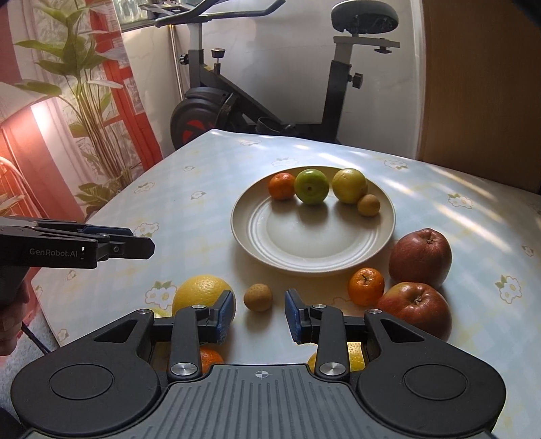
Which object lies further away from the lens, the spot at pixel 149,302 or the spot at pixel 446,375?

the spot at pixel 149,302

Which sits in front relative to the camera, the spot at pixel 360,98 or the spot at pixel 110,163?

the spot at pixel 110,163

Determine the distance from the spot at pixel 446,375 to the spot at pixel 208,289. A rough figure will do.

18 cm

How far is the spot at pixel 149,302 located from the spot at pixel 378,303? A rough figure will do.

24 cm

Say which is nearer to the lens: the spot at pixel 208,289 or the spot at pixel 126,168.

the spot at pixel 208,289

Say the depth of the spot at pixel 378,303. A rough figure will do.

18 cm

